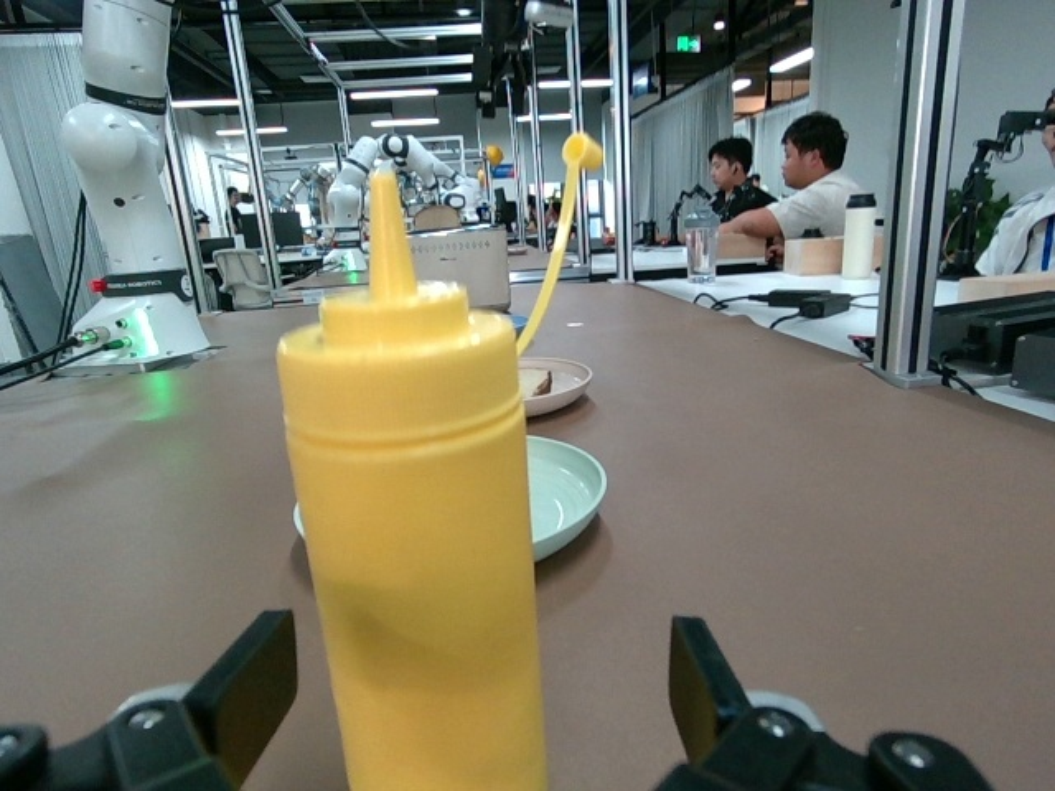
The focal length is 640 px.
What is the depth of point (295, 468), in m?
0.156
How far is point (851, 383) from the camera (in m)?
0.673
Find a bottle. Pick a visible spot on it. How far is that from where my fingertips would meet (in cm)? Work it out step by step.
Where the fingertips would meet: pixel (489, 630), depth ~ 16.4 cm
Bottle: pixel (401, 388), depth ~ 14.1 cm
Ahead = object depth - fingertip depth = 14.1 - 16.4 = -2.3 cm
Right of the fingertips ~ -1.8 cm
Down from the fingertips ~ -6.2 cm
Straight-line distance = sqrt(ahead**2 + right**2 + down**2) = sqrt((-2.3)**2 + (-1.8)**2 + (-6.2)**2) = 6.9 cm
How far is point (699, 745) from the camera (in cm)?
12.1
